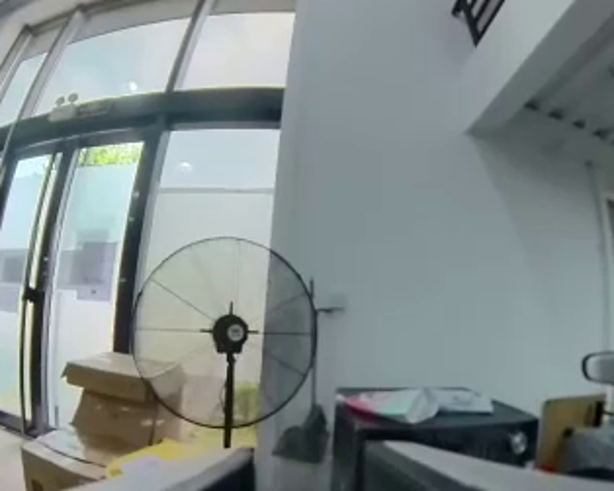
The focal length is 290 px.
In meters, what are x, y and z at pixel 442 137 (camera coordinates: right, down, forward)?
(0.843, -0.695, 1.772)

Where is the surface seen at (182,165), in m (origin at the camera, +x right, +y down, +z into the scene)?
(-0.909, -0.615, 2.113)

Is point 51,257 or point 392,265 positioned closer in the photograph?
point 392,265

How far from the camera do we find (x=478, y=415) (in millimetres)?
757

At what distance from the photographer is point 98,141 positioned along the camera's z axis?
2.139 m

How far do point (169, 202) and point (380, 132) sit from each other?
4.882 feet

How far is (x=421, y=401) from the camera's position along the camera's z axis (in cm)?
75.3

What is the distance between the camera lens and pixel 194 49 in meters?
2.402

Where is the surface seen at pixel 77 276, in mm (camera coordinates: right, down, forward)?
(-1685, 169, 1842)

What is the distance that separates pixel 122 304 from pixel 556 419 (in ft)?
9.622

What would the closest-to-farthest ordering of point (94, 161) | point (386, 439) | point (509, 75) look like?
point (386, 439) < point (509, 75) < point (94, 161)

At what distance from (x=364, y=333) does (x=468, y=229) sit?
0.866 m

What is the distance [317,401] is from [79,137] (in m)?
2.733

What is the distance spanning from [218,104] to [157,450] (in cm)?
220.9

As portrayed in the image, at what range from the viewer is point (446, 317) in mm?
1501

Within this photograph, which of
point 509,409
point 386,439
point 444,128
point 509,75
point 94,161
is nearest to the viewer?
point 386,439

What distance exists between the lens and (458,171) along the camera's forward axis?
1722 mm

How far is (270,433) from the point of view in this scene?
129.8 centimetres

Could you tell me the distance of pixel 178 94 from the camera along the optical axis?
2.128 metres

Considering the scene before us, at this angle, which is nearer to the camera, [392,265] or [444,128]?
[392,265]

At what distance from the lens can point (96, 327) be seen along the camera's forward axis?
1.759 metres

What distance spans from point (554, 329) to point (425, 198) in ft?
3.857
